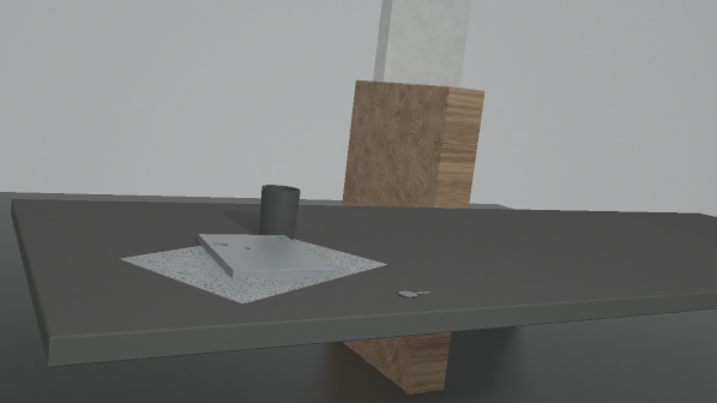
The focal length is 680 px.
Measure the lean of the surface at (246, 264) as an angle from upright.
89 deg
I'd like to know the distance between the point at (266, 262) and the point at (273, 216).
0.181 meters
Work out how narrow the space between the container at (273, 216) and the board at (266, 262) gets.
0.007 meters
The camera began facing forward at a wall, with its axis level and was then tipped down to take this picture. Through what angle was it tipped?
9 deg
